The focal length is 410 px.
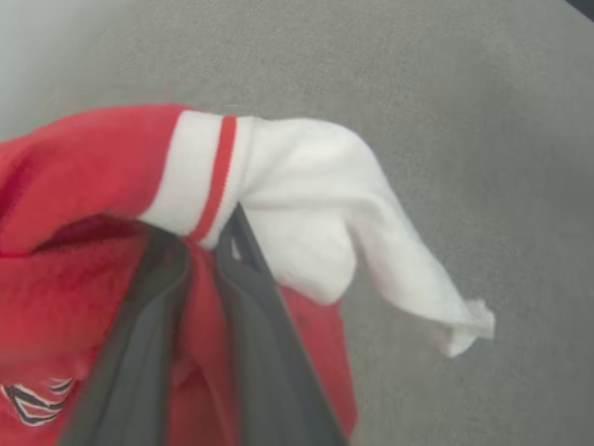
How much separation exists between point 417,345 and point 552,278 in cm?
12.3

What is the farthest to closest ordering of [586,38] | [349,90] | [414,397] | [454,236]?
[586,38] → [349,90] → [454,236] → [414,397]

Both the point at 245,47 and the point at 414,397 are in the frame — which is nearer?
the point at 414,397

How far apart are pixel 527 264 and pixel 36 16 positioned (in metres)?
0.539

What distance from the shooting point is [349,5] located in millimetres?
437

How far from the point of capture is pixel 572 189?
371 millimetres

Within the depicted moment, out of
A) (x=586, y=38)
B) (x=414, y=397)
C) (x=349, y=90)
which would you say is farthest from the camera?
(x=586, y=38)

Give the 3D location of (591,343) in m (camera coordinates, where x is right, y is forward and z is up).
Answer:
(0.197, 0.319, -0.081)

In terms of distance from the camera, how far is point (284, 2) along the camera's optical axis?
42.8cm

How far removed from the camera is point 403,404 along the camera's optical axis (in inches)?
10.61

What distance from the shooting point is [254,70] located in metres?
0.372

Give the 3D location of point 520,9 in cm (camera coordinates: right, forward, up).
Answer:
(23.9, 46.0, 23.0)

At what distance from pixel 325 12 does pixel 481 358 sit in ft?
1.139

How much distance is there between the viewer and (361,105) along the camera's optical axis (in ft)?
1.211

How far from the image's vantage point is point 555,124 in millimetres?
397

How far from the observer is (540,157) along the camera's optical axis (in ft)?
1.241

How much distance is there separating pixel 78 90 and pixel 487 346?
384 millimetres

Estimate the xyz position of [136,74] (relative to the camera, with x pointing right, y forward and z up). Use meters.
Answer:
(-0.152, 0.359, 0.141)

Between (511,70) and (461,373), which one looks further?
(511,70)

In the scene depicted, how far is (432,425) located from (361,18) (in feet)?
1.216

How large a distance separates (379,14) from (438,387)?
0.358 meters

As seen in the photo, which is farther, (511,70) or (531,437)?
(511,70)

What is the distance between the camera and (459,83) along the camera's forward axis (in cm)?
40.4
